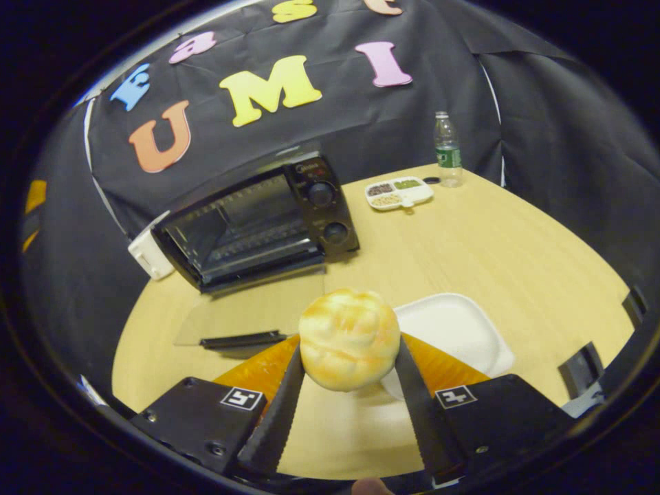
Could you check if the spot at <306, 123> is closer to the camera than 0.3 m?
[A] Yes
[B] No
B
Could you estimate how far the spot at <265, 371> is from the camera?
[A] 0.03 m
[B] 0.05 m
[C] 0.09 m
C
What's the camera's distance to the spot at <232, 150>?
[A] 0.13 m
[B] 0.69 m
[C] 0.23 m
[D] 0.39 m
B
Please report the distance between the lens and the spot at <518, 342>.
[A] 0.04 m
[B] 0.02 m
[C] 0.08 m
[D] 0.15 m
D
